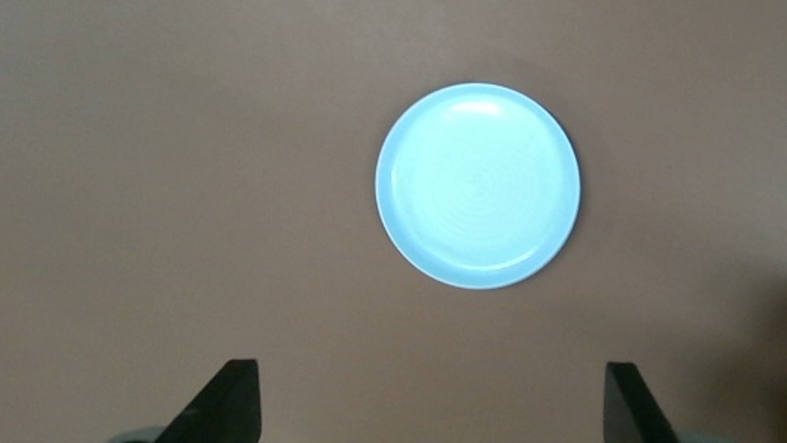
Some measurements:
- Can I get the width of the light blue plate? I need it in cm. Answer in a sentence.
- I'd estimate 18.7 cm.
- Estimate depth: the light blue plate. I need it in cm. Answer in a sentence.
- The camera is 54.4 cm from the light blue plate.
